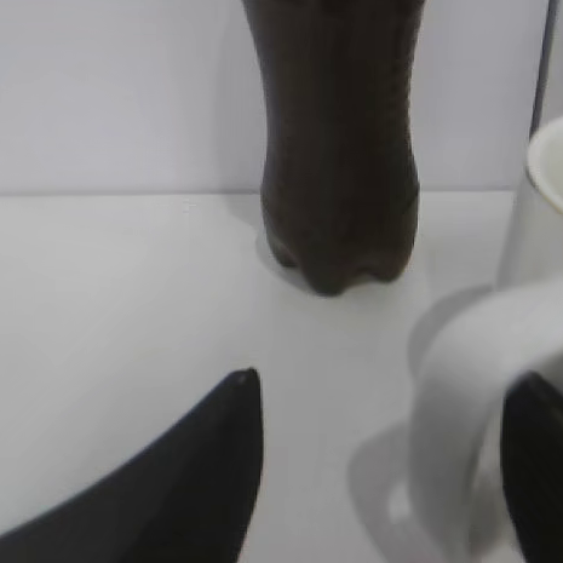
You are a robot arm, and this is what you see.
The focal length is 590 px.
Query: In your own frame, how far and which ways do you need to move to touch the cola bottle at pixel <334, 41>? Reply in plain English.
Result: 0.5 in left, 2.8 in up and 3.5 in forward.
